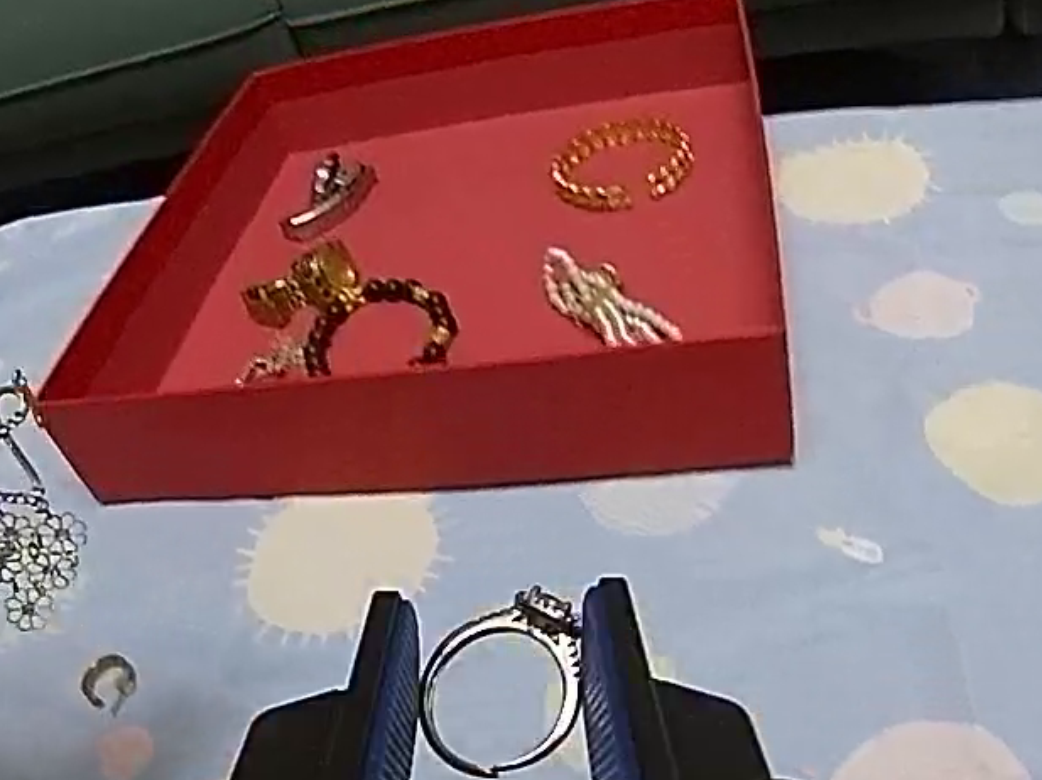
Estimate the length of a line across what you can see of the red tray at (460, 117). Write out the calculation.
Physical size ≈ 25.2 cm
Edges: (111, 281), (774, 223)
Apparent size = √((774 - 111)² + (281 - 223)²) = 666 px
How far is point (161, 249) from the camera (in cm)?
40.5
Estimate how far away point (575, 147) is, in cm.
44.3
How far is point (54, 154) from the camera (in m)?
1.158
